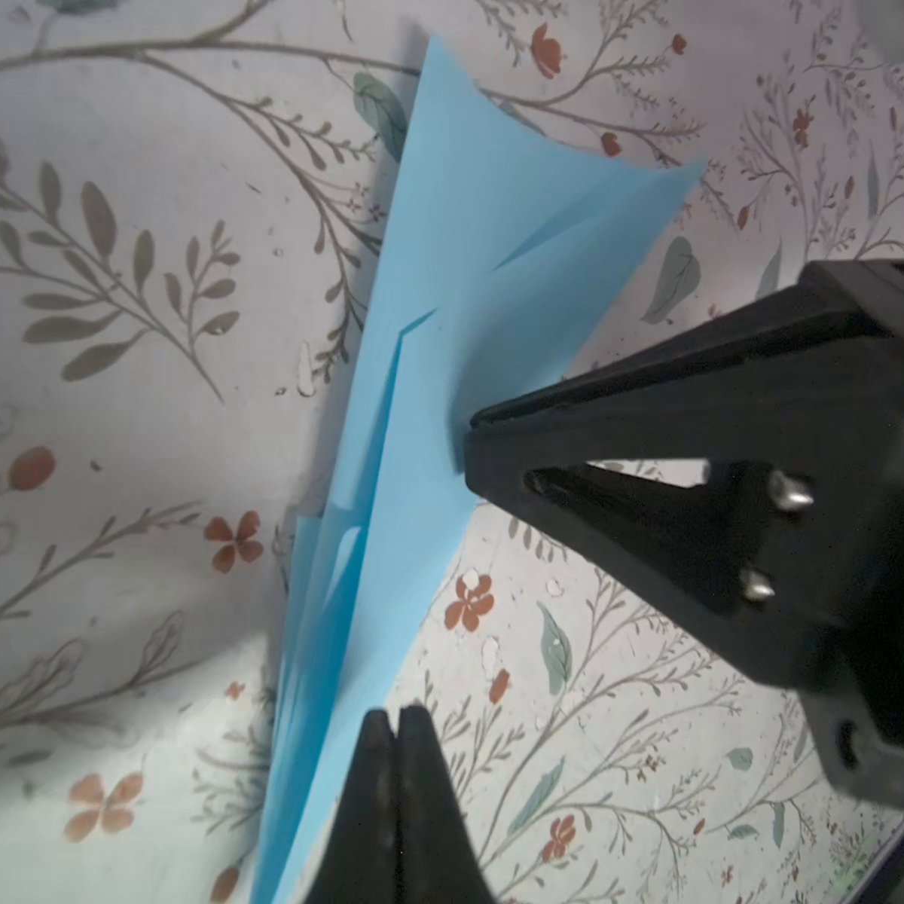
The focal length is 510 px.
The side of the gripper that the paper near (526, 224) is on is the right.
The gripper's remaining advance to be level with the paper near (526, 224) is 8.5 centimetres.
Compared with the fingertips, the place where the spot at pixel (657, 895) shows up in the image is lower.
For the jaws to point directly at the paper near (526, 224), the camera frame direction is up.
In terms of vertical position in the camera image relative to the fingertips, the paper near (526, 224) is further up.
